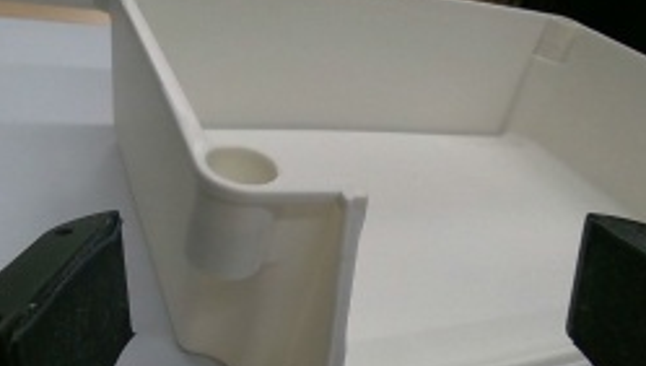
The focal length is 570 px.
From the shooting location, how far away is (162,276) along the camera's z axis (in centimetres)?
19.8

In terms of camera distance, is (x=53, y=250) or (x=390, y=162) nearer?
(x=53, y=250)

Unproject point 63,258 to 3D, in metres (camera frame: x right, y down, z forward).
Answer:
(-0.038, 0.011, 0.080)

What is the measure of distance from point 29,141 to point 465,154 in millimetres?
250

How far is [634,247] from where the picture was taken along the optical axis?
8.9 cm

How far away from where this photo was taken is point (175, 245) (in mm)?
165

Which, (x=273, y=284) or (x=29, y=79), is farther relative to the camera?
(x=29, y=79)

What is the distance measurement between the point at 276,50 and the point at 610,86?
0.204 meters

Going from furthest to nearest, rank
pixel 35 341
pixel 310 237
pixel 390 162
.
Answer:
pixel 390 162, pixel 310 237, pixel 35 341

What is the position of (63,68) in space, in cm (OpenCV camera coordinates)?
(-15.3, -6.7, 33.0)

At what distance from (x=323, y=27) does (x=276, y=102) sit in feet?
0.153

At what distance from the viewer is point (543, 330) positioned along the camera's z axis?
9.13 inches

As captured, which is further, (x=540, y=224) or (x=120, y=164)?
(x=540, y=224)

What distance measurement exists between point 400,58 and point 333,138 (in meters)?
0.061

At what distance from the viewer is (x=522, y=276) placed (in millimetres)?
262

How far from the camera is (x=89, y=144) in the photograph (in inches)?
10.69

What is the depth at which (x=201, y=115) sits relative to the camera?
30.0 cm

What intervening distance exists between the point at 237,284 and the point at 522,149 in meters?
0.299

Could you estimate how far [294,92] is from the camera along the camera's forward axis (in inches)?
12.55

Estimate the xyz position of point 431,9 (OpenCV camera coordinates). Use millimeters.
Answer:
(61, -98, 333)

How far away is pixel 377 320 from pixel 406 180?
0.116 meters

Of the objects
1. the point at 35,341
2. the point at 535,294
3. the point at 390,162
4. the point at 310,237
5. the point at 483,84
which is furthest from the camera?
the point at 483,84

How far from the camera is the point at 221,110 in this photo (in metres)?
0.304
